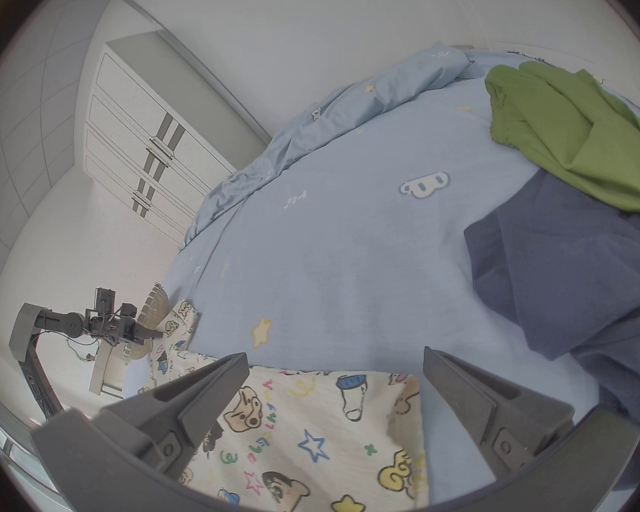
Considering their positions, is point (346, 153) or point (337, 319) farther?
point (346, 153)

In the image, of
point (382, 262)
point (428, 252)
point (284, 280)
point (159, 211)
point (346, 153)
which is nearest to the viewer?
point (428, 252)

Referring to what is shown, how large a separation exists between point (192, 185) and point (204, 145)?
41.0 cm

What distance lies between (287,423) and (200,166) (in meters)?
1.55

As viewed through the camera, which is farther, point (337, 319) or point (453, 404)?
point (337, 319)

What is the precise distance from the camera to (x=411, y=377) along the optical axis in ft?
0.30

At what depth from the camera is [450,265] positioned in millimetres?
116

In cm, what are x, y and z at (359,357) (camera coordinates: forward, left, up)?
(12.0, -2.7, -7.1)

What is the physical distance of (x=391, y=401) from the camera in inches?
3.38

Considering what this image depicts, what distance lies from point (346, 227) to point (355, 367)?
0.14 meters

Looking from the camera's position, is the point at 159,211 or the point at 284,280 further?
the point at 159,211

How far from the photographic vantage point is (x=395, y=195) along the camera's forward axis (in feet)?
0.63

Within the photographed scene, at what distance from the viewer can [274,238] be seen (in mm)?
303

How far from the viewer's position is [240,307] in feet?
0.83

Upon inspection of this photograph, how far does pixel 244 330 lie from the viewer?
21.9 cm

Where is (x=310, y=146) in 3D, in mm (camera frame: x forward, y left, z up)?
(471, 28, 294)

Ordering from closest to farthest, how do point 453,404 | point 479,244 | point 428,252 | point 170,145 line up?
1. point 453,404
2. point 479,244
3. point 428,252
4. point 170,145

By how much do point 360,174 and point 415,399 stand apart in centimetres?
26.5

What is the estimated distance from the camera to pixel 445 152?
0.18 m

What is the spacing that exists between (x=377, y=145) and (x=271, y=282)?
274mm

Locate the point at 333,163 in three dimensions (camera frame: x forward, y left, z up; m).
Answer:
(0.342, -0.024, 0.177)

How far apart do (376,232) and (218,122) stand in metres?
1.54

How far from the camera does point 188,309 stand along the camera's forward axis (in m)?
0.35
